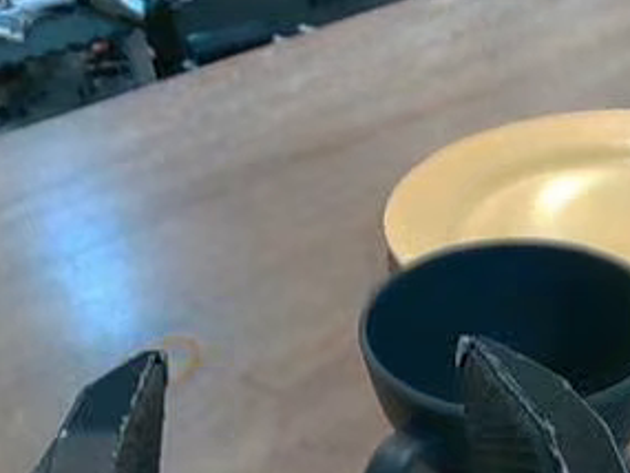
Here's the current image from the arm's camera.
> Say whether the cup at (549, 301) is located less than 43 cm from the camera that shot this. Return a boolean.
true
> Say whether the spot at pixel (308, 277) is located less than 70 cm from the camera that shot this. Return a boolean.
true
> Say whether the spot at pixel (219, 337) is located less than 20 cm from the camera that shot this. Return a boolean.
false
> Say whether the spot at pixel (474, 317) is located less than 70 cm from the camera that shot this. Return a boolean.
true
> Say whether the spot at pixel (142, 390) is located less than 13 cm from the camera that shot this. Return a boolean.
true
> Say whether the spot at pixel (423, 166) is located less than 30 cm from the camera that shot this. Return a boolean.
false
